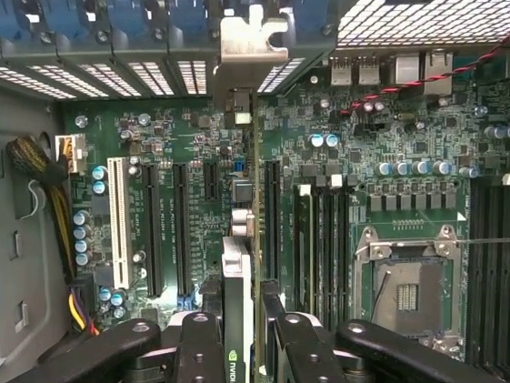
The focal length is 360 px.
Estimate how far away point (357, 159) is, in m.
0.244
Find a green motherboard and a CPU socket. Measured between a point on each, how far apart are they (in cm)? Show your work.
Green motherboard: pixel (202, 141), depth ≈ 24.1 cm
CPU socket: pixel (405, 292), depth ≈ 25.2 cm
Gap in the image plane ≈ 17.9 cm
Depth gap = 25.2 - 24.1 = 1.1 cm
Straight-line distance = √(gap in the image plane² + depth gap²) = √(17.9² + 1.1²) = 17.9 cm
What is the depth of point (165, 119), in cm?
24.0
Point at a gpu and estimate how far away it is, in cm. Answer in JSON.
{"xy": [237, 273], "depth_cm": 13.6}
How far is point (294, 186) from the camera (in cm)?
24.5
